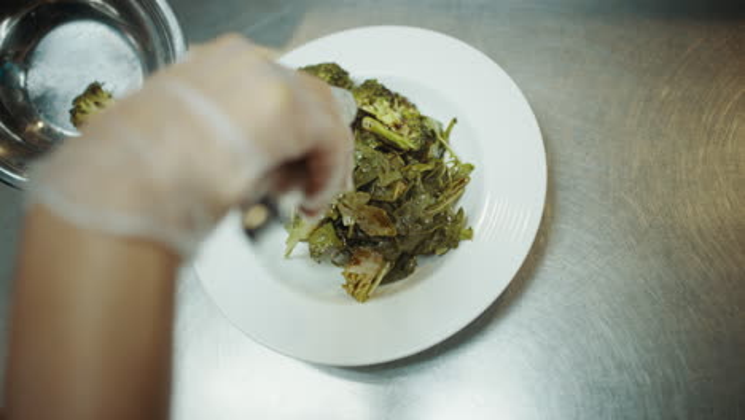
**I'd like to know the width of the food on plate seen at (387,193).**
About 14.6cm.

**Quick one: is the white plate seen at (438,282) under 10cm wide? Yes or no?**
No.

